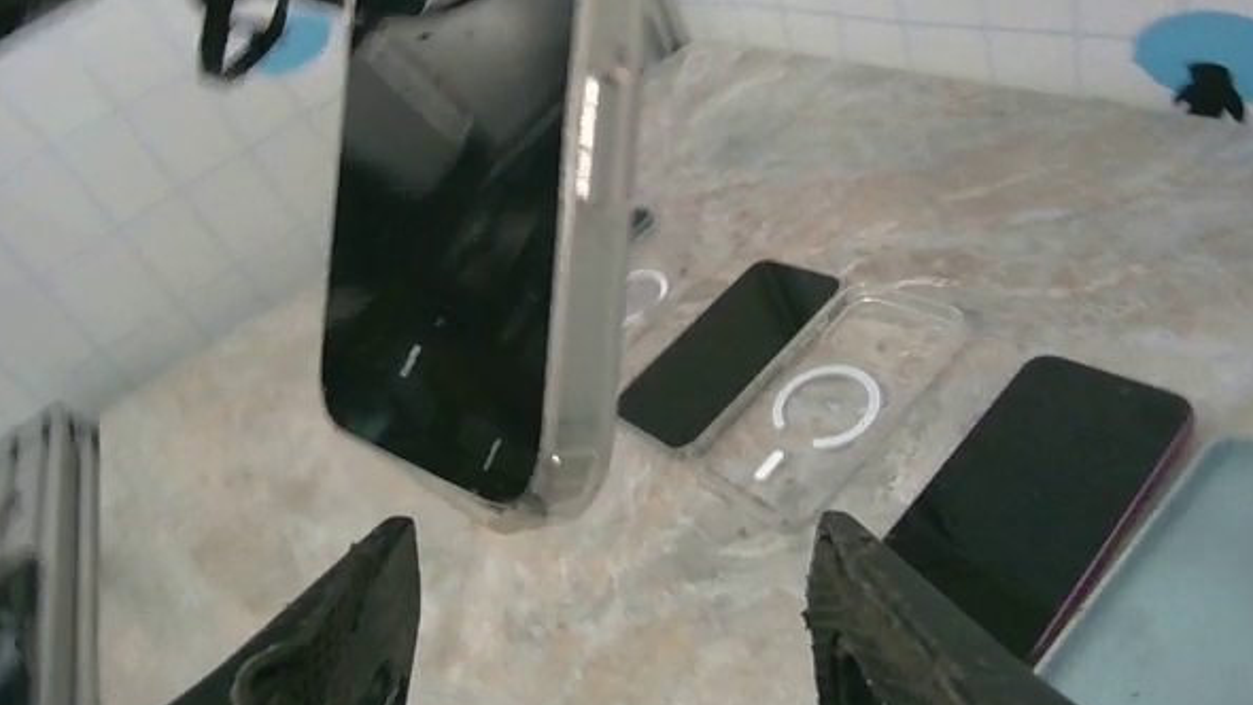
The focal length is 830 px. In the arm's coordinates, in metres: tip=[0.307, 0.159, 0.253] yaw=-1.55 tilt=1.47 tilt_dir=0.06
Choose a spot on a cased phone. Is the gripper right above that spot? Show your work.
Cased phone: at (470, 151)
Where the gripper would land: below the image
Gap right in the image ≈ -0.010 m
Gap up in the image ≈ 0.050 m
Image right, in the arm's axes = (cos(yaw), sin(yaw)) = (cos(-1.55), sin(-1.55)) = (0.021, -1.000)
Image up, in the arm's axes = (-sin(yaw), cos(yaw)) = (1.000, 0.021)
Move = gap right * image right + gap up * image up = -0.010 * (0.021, -1.000) + 0.050 * (1.000, 0.021) = (0.050, 0.011) m
Target = tip + move = (0.307, 0.159) + (0.050, 0.011) = (0.357, 0.170) m
Length of the move = sqrt(0.050^2 + 0.011^2) = 0.051 m
Lined up (within 0.02 m)? 0.051 >= 0.02, so no
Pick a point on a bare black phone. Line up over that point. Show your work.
Bare black phone: at (725, 351)
Where the gripper would land: below the image
Gap right in the image ≈ -0.024 m
Gap up in the image ≈ 0.313 m
Image right, in the arm's axes = (cos(yaw), sin(yaw)) = (cos(-1.55), sin(-1.55)) = (0.021, -1.000)
Image up, in the arm's axes = (-sin(yaw), cos(yaw)) = (1.000, 0.021)
Move = gap right * image right + gap up * image up = -0.024 * (0.021, -1.000) + 0.313 * (1.000, 0.021) = (0.312, 0.031) m
Target = tip + move = (0.307, 0.159) + (0.312, 0.031) = (0.619, 0.190) m
Length of the move = sqrt(0.312^2 + 0.031^2) = 0.314 m
Lined up before the move (within 0.02 m)? 0.314 >= 0.02, so no
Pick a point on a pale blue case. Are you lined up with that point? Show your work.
Pale blue case: at (1188, 597)
Where the gripper would land: below the image
Gap right in the image ≈ 0.123 m
Gap up in the image ≈ 0.122 m
Image right, in the arm's axes = (cos(yaw), sin(yaw)) = (cos(-1.55), sin(-1.55)) = (0.021, -1.000)
Image up, in the arm's axes = (-sin(yaw), cos(yaw)) = (1.000, 0.021)
Move = gap right * image right + gap up * image up = 0.123 * (0.021, -1.000) + 0.122 * (1.000, 0.021) = (0.125, -0.120) m
Target = tip + move = (0.307, 0.159) + (0.125, -0.120) = (0.432, 0.039) m
Length of the move = sqrt(0.125^2 + (-0.120)^2) = 0.173 m
Lined up (within 0.02 m)? 0.173 >= 0.02, so no
